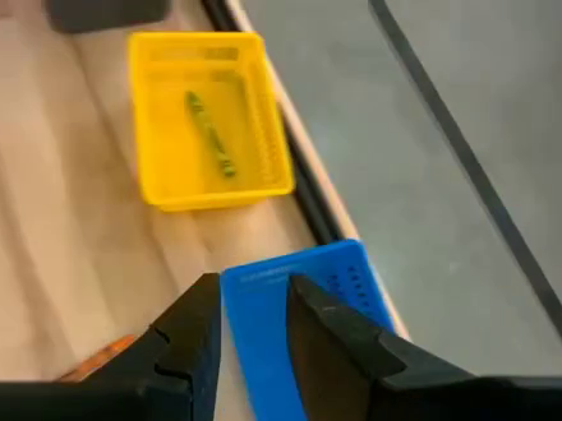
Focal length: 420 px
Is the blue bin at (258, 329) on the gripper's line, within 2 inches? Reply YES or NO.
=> NO.
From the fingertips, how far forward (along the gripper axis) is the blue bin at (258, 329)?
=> 7 inches.
